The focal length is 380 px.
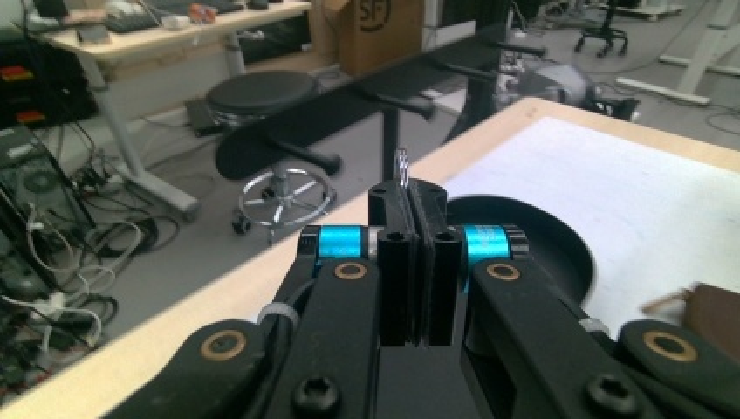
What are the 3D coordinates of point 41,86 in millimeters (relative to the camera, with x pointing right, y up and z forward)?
(-1603, 598, 1836)

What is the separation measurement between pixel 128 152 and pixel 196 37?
0.593 meters

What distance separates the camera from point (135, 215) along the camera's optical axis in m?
1.426

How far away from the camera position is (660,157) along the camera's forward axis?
20.83 inches

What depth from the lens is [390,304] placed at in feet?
0.279

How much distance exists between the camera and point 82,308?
1.092 meters

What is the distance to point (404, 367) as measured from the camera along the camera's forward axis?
10.54 inches

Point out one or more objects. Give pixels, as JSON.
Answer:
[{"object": "crossbar", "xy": [349, 100]}]

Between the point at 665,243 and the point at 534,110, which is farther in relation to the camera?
the point at 534,110

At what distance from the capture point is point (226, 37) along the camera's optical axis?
156.9 cm

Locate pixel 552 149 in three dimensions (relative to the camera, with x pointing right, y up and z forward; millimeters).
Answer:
(269, 86, 549)

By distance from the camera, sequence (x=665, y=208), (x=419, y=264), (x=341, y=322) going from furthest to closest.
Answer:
1. (x=665, y=208)
2. (x=419, y=264)
3. (x=341, y=322)

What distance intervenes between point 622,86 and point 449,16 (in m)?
1.327

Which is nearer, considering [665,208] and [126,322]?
[665,208]

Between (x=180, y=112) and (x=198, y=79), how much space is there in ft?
2.543

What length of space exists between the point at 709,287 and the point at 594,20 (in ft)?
13.544

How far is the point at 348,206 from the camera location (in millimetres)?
451

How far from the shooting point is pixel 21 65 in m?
1.761
